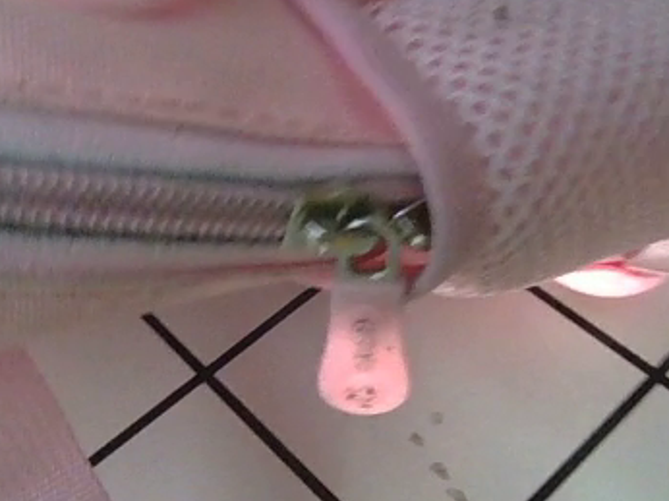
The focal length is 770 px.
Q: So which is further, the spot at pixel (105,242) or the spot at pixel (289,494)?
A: The spot at pixel (289,494)
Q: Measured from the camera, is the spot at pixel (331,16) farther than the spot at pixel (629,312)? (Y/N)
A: N
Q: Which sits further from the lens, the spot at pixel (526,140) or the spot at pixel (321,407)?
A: The spot at pixel (321,407)
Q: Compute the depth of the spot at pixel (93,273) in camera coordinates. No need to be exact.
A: 9 cm
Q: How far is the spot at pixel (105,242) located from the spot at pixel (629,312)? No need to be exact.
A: 20 cm
